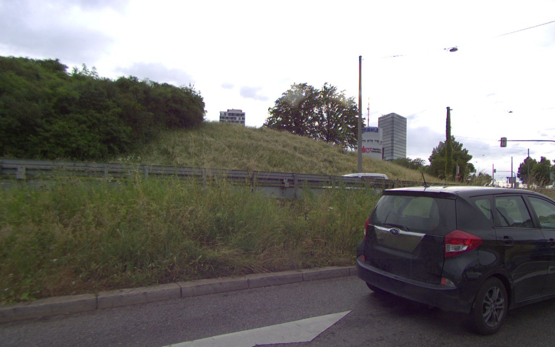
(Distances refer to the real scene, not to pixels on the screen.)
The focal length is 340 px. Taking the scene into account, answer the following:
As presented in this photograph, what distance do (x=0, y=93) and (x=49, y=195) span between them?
59.9ft

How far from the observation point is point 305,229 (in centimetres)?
583

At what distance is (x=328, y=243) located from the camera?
6.61 m

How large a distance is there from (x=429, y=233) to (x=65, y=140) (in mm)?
21611

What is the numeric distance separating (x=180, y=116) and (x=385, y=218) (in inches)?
1181

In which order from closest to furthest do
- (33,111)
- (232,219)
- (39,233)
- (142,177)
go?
1. (39,233)
2. (232,219)
3. (142,177)
4. (33,111)

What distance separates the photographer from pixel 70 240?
464 cm

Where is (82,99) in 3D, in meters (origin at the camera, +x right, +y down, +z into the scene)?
(-12.68, -4.60, 21.97)

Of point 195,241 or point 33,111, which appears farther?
point 33,111

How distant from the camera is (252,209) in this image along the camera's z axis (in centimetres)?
661

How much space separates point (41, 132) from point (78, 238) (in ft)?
57.5

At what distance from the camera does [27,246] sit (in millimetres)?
4469

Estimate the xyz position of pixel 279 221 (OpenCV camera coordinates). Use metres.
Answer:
(0.04, 0.88, 6.39)

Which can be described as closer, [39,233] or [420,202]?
[420,202]

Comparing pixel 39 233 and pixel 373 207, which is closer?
pixel 373 207

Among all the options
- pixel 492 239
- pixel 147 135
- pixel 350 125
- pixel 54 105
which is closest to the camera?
pixel 492 239

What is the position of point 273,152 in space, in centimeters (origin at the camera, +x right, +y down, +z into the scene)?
(-37, -185, 3111)

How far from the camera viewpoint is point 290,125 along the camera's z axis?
50874mm

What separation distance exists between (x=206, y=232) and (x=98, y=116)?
19516 millimetres

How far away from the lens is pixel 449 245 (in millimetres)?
3527

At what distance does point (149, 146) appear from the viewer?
24931 mm

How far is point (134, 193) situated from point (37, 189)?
1.57 m

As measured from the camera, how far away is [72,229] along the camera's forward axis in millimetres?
5186
